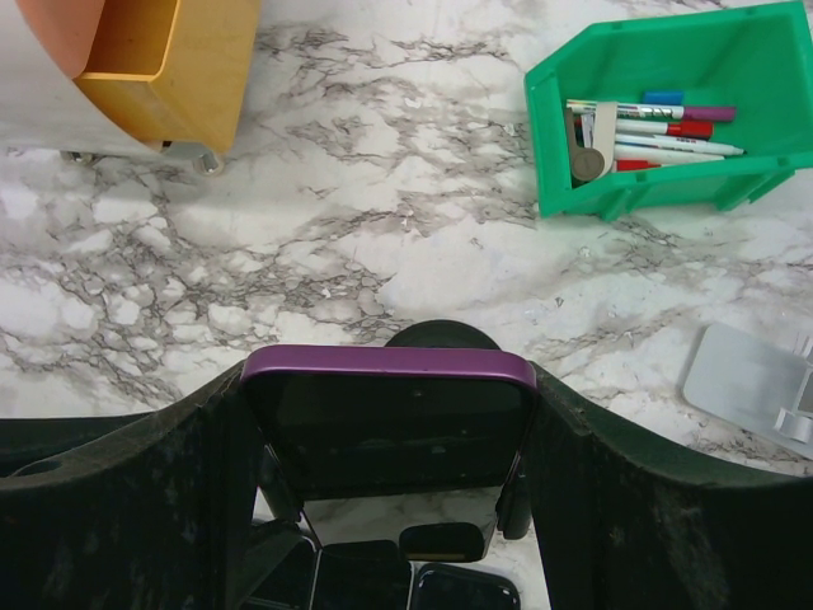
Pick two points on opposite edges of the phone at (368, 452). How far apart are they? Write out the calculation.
True size ≈ 6.8 cm
Edge pixels: (272, 451), (517, 456)
Size in the image = √((517 − 272)² + (456 − 451)²) = 245 px
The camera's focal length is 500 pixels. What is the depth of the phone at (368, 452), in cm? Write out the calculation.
Depth = focal length × true size / size in the image = 500 × 6.8 / 245 = 13.9 cm
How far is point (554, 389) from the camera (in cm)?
11.4
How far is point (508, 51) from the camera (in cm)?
43.1
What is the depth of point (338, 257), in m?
0.411
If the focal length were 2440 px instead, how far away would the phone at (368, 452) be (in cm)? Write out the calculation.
Depth = focal length × true size / size in the image = 2440 × 6.8 / 245 = 67.7 cm
